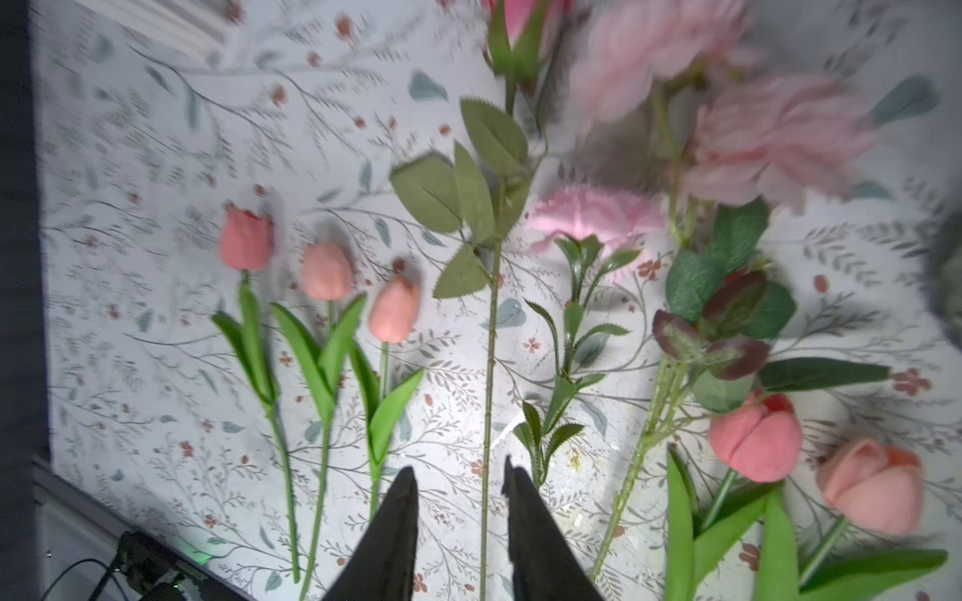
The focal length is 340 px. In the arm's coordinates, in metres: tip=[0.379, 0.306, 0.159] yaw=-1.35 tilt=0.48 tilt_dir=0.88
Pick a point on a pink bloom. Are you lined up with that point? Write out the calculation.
Pink bloom: pixel (779, 134)
Spot straight below the gripper: (532, 353)
Offset right in the picture ≈ 0.104 m
Offset up in the picture ≈ 0.109 m
Picture right, in the arm's axes = (cos(yaw), sin(yaw)) = (cos(-1.35), sin(-1.35)) = (0.219, -0.976)
Picture up, in the arm's axes = (-sin(yaw), cos(yaw)) = (0.976, 0.219)
Move = offset right * picture right + offset up * picture up = 0.104 * (0.219, -0.976) + 0.109 * (0.976, 0.219) = (0.129, -0.078) m
New position = tip + move = (0.379, 0.306) + (0.129, -0.078) = (0.508, 0.228) m
Length of the move = sqrt(0.129^2 + (-0.078)^2) = 0.151 m
Lined up (within 0.02 m)? 0.151 >= 0.02, so no
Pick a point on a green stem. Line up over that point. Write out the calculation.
Green stem: pixel (733, 474)
Spot straight below the gripper: (532, 353)
Offset right in the picture ≈ 0.120 m
Offset up in the picture ≈ -0.057 m
Picture right, in the arm's axes = (cos(yaw), sin(yaw)) = (cos(-1.35), sin(-1.35)) = (0.219, -0.976)
Picture up, in the arm's axes = (-sin(yaw), cos(yaw)) = (0.976, 0.219)
Move = offset right * picture right + offset up * picture up = 0.120 * (0.219, -0.976) + (-0.057) * (0.976, 0.219) = (-0.029, -0.130) m
New position = tip + move = (0.379, 0.306) + (-0.029, -0.130) = (0.350, 0.176) m
Length of the move = sqrt((-0.029)^2 + (-0.130)^2) = 0.133 m
Lined up before the move (within 0.02 m)? 0.133 >= 0.02, so no
